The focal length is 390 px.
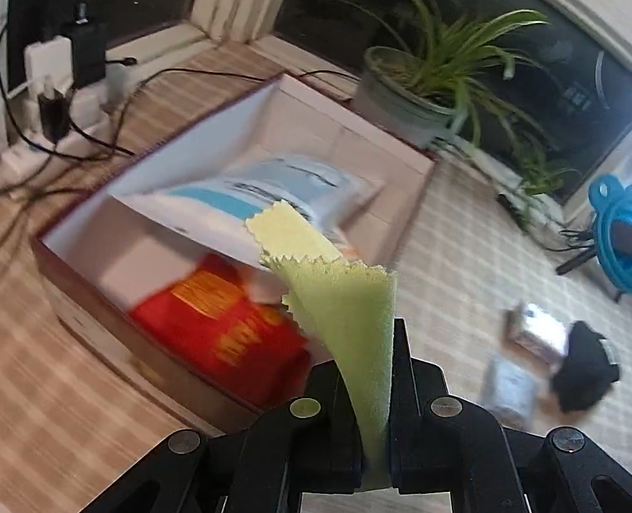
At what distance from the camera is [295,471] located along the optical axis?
6.5cm

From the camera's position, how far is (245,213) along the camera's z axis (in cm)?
25.4

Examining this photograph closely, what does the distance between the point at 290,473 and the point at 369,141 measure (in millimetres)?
352

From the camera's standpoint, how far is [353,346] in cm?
7.4

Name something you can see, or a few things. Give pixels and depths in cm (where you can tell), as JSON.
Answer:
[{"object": "blue-and-white packet", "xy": [281, 194]}, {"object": "open red-sided box", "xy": [319, 111], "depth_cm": 37.6}, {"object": "funnel", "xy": [621, 207], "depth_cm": 18.3}, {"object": "pale green cloth", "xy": [345, 302]}, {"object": "red packet", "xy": [223, 315], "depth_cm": 24.2}]

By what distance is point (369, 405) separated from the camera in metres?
0.074

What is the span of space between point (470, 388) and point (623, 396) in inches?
11.35

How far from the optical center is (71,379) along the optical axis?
8.54 inches

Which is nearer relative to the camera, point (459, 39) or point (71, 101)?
point (71, 101)

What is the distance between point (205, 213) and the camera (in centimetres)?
24.1

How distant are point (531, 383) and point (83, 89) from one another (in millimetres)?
533

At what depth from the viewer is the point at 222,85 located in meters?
0.485

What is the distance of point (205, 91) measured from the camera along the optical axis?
0.463 meters

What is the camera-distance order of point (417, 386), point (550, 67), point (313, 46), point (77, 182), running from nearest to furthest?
point (417, 386), point (77, 182), point (550, 67), point (313, 46)

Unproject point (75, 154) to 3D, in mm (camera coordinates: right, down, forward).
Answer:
(-225, -88, 306)

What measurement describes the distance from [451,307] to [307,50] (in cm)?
47.4

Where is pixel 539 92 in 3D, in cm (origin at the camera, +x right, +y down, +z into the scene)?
(33.9, -25.3, 50.0)

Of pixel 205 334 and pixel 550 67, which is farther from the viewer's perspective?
pixel 550 67
